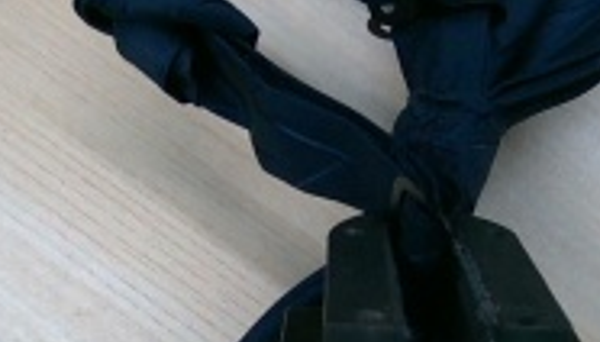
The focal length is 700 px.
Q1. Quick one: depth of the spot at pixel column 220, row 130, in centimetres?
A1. ~15.2cm

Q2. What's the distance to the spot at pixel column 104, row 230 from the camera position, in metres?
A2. ~0.150m

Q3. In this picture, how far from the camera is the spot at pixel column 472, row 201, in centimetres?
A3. ~10.4cm

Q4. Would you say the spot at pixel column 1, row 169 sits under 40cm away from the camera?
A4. Yep

